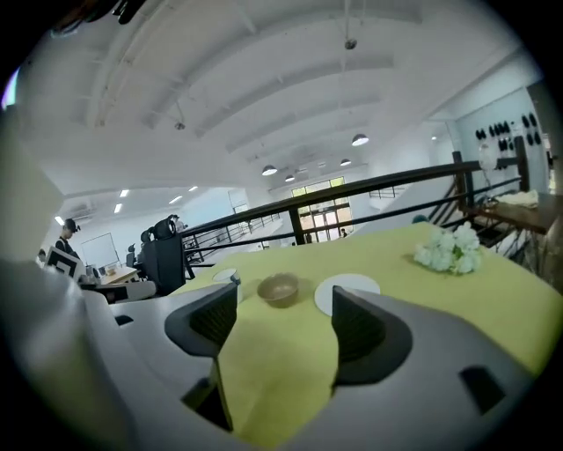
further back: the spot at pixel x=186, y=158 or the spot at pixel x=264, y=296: the spot at pixel x=186, y=158
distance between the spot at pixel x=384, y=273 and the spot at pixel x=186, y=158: 4.28 m
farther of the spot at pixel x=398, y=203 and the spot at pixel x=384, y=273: the spot at pixel x=398, y=203
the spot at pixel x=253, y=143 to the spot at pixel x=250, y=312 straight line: 4.99 m
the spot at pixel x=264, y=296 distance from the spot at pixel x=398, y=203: 2.39 m
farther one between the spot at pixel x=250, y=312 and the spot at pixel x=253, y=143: the spot at pixel x=253, y=143
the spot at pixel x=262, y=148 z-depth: 4.54 m
